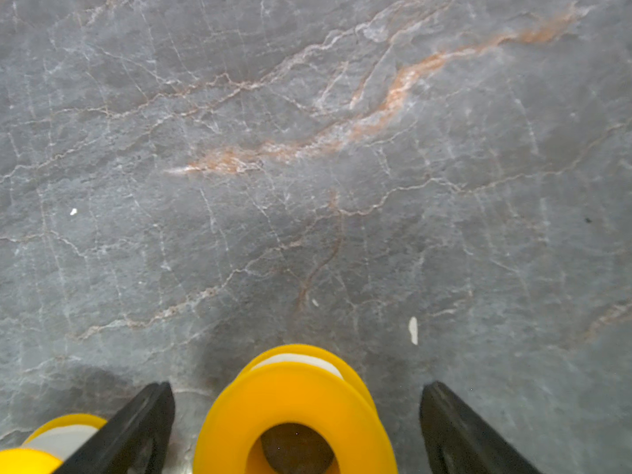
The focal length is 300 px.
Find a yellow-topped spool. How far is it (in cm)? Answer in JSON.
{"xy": [297, 385], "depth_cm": 8.7}
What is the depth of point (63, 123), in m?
0.132
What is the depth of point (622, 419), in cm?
10.0
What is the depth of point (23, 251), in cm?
12.5
